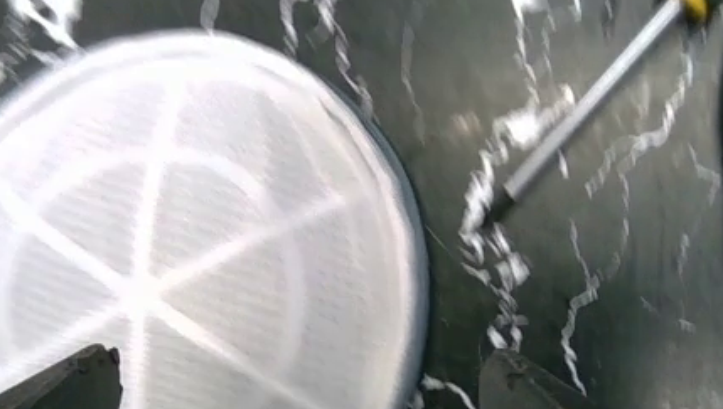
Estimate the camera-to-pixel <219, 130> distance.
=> 214 mm.
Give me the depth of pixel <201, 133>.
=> Roughly 214 mm from the viewpoint.
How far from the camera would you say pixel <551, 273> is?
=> Looks like 202 mm.
